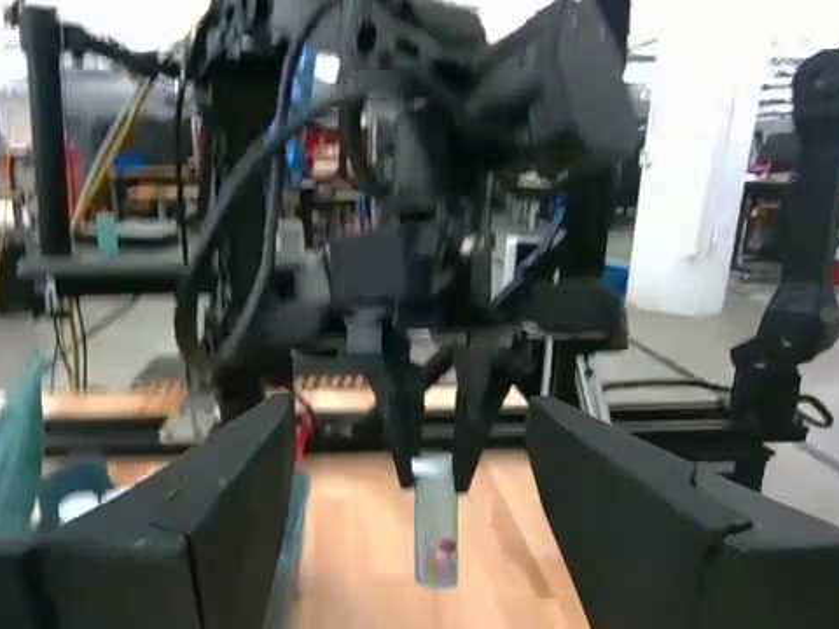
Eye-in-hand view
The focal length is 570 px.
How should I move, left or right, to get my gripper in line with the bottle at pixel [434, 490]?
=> Looks like right.
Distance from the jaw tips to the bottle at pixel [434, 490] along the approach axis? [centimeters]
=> Close to 13.9 centimeters.
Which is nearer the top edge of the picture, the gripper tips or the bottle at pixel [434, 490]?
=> The gripper tips are closer to the top edge than the bottle at pixel [434, 490].
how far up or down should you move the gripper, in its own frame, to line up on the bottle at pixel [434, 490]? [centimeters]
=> Go 12.0 centimeters down.
